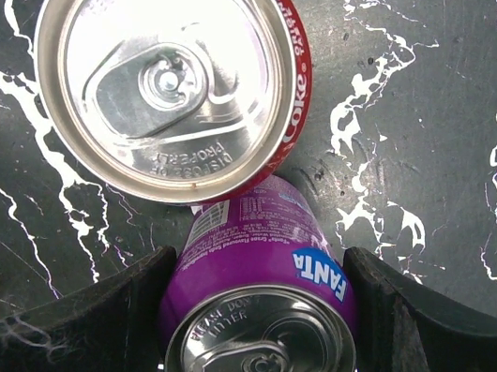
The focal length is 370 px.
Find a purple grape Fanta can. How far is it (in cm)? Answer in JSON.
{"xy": [258, 312], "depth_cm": 9.5}
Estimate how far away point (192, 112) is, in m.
0.079
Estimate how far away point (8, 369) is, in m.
0.056
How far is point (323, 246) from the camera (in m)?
0.123
